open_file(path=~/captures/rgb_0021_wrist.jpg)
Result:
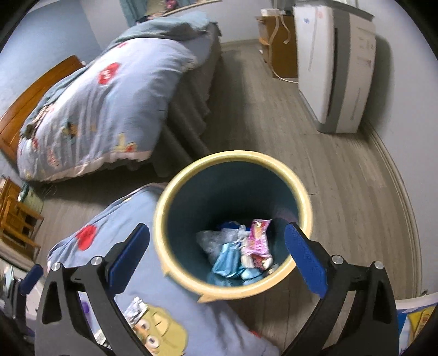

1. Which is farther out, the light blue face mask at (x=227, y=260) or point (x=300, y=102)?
Point (x=300, y=102) sits farther back.
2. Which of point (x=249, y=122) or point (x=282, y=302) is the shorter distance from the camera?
Should be point (x=282, y=302).
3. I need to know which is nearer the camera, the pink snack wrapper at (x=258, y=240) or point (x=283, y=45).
The pink snack wrapper at (x=258, y=240), I think.
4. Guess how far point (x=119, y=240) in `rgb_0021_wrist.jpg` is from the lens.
I'd estimate 0.31m.
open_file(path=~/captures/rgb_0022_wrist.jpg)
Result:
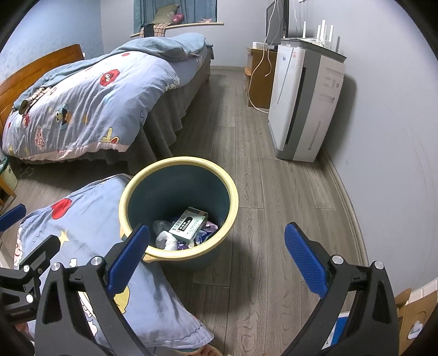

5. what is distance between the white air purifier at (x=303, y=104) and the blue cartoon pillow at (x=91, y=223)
About 0.86m apart.
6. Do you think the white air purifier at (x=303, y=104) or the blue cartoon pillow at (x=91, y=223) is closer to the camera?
The blue cartoon pillow, I think.
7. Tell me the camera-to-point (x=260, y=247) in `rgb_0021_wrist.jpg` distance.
About 0.37m from the camera.
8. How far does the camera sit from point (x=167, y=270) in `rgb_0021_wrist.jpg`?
Roughly 0.23m.
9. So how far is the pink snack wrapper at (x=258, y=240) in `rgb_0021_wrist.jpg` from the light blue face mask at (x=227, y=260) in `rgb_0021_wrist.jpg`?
~0.09m
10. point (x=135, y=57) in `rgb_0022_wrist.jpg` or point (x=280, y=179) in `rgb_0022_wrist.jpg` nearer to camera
It looks like point (x=135, y=57) in `rgb_0022_wrist.jpg` is nearer.
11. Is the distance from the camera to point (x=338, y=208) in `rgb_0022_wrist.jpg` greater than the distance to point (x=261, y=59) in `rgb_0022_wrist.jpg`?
no
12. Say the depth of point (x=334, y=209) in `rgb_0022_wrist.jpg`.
That's 0.62m.
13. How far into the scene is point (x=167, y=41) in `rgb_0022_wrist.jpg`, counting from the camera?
Roughly 0.49m from the viewpoint.
